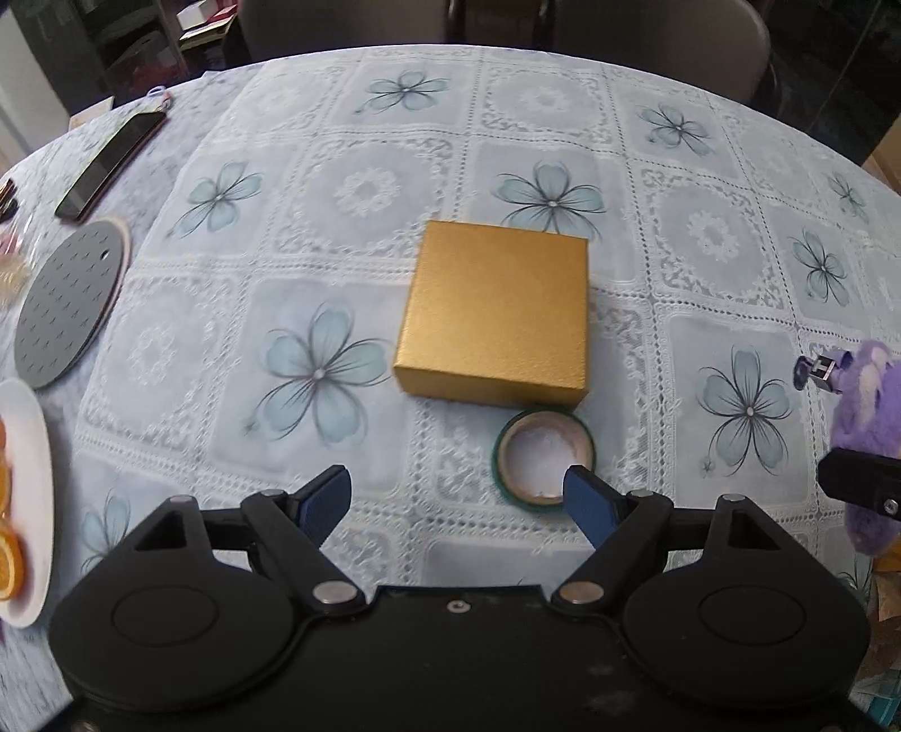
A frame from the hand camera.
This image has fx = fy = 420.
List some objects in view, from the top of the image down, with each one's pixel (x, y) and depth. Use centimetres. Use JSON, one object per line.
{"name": "gold box", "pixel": [495, 315], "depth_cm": 18.5}
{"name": "green tape roll", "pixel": [531, 455], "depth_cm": 19.8}

